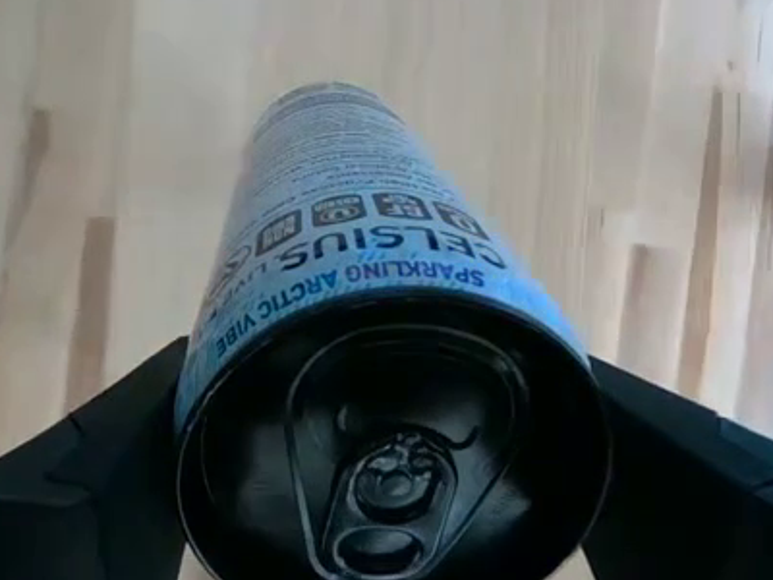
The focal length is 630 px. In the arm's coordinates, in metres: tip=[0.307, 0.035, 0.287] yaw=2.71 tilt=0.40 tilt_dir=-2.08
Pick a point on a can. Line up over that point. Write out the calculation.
Can: pixel (395, 447)
Spot straight below the gripper: (388, 360)
Error right in the picture ≈ -0.004 m
Error up in the picture ≈ -0.006 m
Picture right, in the arm's axes = (cos(yaw), sin(yaw)) = (cos(2.71), sin(2.71)) = (-0.908, 0.418)
Picture up, in the arm's axes = (-sin(yaw), cos(yaw)) = (-0.418, -0.908)
Move = error right * picture right + error up * picture up = -0.004 * (-0.908, 0.418) + (-0.006) * (-0.418, -0.908) = (0.006, 0.004) m
Goal = tip + move = (0.307, 0.035) + (0.006, 0.004) = (0.313, 0.039) m
Distance to move = sqrt(0.006^2 + 0.004^2) = 0.007 m
Already lined up (within 0.02 m)? 0.007 < 0.02, so yes
